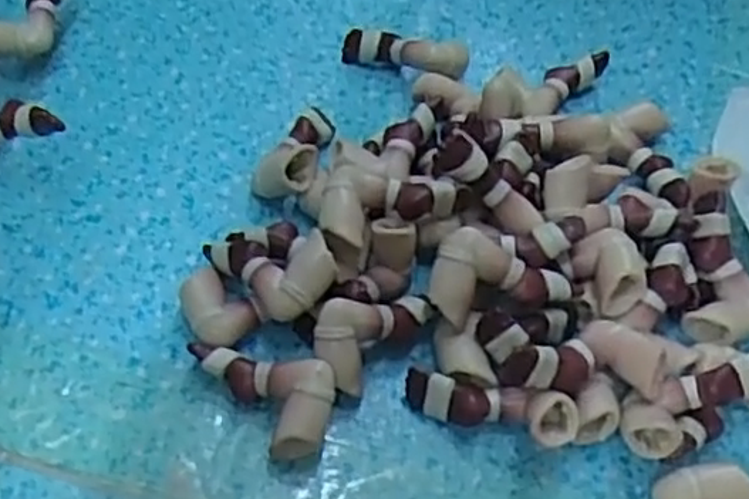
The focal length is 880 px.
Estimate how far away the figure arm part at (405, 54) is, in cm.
20.5
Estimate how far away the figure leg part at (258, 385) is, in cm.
15.4
